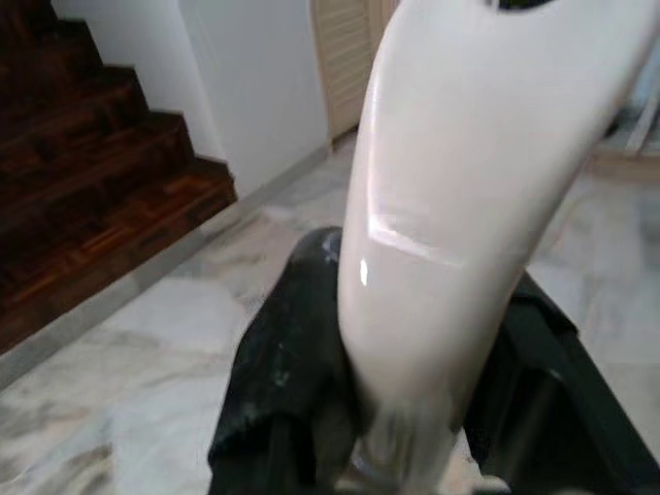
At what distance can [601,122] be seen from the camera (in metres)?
0.070

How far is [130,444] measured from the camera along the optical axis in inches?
34.98

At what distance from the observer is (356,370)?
0.065 metres

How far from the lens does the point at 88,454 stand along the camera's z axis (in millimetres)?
887

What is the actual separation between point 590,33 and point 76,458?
3.667 ft

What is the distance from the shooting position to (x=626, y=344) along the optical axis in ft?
2.948

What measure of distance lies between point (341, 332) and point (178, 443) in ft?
3.153

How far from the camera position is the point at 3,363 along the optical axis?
103.4 centimetres

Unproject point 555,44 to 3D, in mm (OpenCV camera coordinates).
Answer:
(34, -29, 63)

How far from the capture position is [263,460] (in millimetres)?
76

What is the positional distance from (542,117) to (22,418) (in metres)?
1.263

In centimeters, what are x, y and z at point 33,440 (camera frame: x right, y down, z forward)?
(-66.3, 44.4, 93.1)

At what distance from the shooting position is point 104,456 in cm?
87.8

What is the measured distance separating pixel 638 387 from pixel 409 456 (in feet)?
3.292

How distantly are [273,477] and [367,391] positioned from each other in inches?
0.97

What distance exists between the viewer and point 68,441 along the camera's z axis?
0.914 meters

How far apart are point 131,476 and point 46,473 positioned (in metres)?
0.193

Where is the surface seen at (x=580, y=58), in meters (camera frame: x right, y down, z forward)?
(0.037, -0.027, 0.062)

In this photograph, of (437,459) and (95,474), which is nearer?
(437,459)
